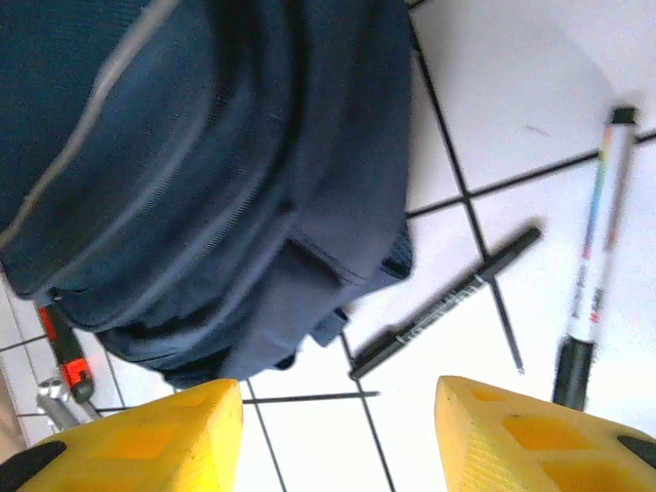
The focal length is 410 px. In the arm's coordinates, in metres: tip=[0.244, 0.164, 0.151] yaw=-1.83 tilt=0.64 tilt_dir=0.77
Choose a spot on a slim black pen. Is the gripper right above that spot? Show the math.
Slim black pen: pixel (446, 301)
Where the gripper would land: (478, 282)
Offset right in the image ≈ -0.016 m
Offset up in the image ≈ -0.013 m
Image right, in the arm's axes = (cos(yaw), sin(yaw)) = (cos(-1.83), sin(-1.83)) = (-0.256, -0.967)
Image up, in the arm's axes = (-sin(yaw), cos(yaw)) = (0.967, -0.256)
Move = offset right × image right + offset up × image up = -0.016 × (-0.256, -0.967) + (-0.013) × (0.967, -0.256) = (-0.008, 0.019) m
New position = tip + move = (0.244, 0.164) + (-0.008, 0.019) = (0.236, 0.183) m
Length of the move = √((-0.008)² + 0.019²) = 0.021 m
Lined up (within 0.02 m)? 0.021 ≥ 0.02, so no
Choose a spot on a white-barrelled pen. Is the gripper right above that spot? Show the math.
White-barrelled pen: pixel (595, 247)
Where the gripper would land: (478, 282)
Offset right in the image ≈ 0.048 m
Offset up in the image ≈ 0.020 m
Image right, in the arm's axes = (cos(yaw), sin(yaw)) = (cos(-1.83), sin(-1.83)) = (-0.256, -0.967)
Image up, in the arm's axes = (-sin(yaw), cos(yaw)) = (0.967, -0.256)
Move = offset right × image right + offset up × image up = 0.048 × (-0.256, -0.967) + 0.020 × (0.967, -0.256) = (0.007, -0.052) m
New position = tip + move = (0.244, 0.164) + (0.007, -0.052) = (0.251, 0.112) m
Length of the move = √(0.007² + (-0.052)²) = 0.052 m
Lined up (within 0.02 m)? 0.052 ≥ 0.02, so no
